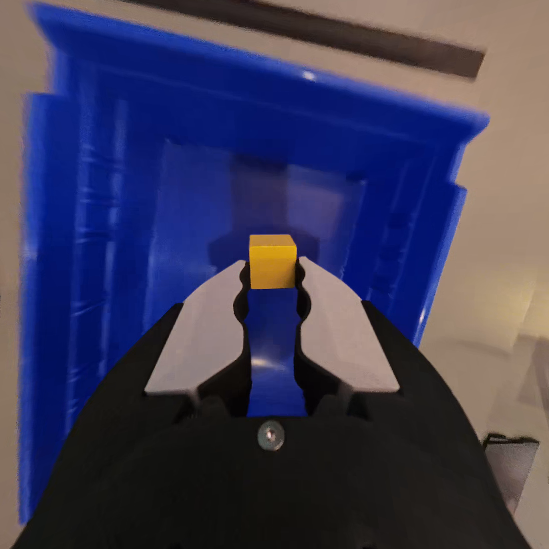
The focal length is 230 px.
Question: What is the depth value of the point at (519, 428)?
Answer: 12.1 inches or so.

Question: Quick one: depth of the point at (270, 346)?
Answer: That's 9.3 inches.

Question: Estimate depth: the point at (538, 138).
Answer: That's 8.4 inches.

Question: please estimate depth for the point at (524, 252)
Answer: Roughly 9.1 inches.

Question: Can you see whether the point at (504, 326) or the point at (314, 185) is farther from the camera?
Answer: The point at (504, 326).

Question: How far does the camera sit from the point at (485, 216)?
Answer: Depth: 8.8 inches.

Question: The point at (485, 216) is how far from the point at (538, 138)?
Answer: Close to 3.2 inches.

